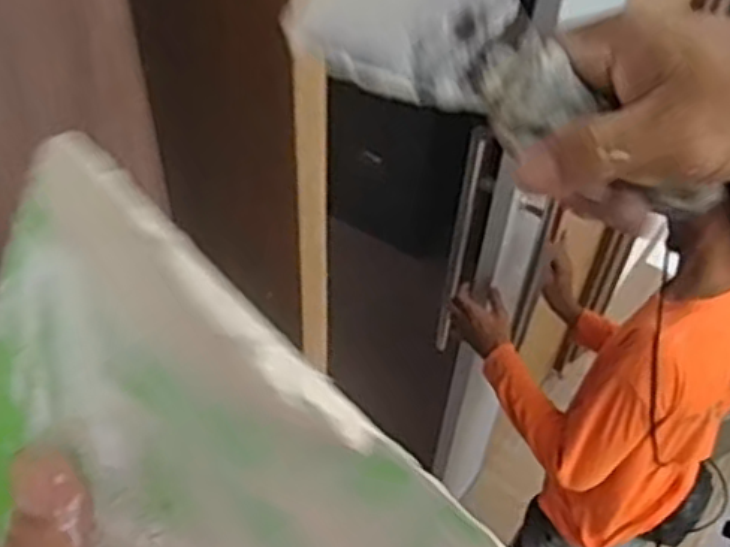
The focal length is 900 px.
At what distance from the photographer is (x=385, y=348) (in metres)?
1.996

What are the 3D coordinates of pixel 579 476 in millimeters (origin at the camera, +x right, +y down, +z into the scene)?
(354, 338, 1480)

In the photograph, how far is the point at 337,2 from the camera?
0.330 meters

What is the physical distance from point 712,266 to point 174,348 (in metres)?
1.294

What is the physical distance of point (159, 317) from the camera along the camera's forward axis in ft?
0.788

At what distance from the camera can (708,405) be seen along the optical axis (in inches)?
55.89

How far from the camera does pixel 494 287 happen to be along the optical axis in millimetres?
1665

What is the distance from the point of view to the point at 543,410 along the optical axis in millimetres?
1545

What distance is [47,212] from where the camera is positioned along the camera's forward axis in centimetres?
24.4

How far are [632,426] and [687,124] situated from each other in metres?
1.149

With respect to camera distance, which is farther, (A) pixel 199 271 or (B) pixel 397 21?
(B) pixel 397 21

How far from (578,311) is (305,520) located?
171.5cm

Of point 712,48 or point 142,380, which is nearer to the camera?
point 142,380

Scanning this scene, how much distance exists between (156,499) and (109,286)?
0.215 feet

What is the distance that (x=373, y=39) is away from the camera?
0.339 metres

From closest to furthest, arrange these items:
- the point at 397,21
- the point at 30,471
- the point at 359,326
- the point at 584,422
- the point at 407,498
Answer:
the point at 407,498 → the point at 30,471 → the point at 397,21 → the point at 584,422 → the point at 359,326

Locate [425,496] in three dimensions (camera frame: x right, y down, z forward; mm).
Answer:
(16, 59, 231)

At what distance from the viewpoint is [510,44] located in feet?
1.147

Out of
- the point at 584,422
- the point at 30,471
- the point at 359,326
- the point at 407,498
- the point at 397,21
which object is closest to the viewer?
the point at 407,498

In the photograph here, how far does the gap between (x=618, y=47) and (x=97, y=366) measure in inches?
8.72

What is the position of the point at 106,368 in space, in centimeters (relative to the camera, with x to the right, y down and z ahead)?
(-7.3, 2.7, 25.2)

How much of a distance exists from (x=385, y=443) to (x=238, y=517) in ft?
0.170
